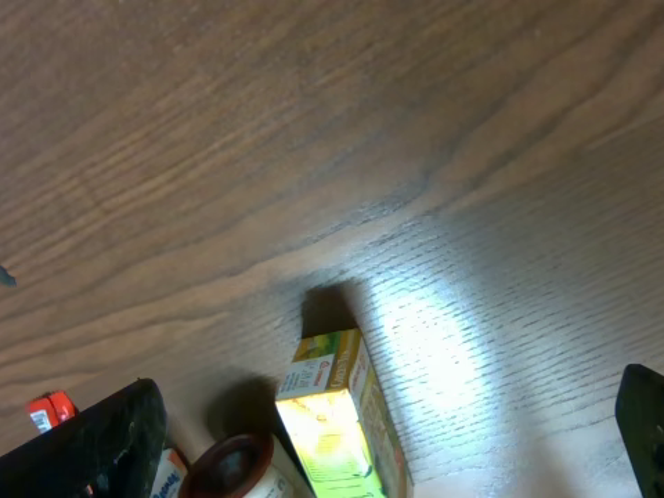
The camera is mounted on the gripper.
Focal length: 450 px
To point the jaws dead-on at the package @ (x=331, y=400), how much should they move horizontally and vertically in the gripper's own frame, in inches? Left 0.9 inches, down 3.4 inches
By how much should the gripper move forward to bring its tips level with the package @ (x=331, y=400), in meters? Approx. 0.093 meters
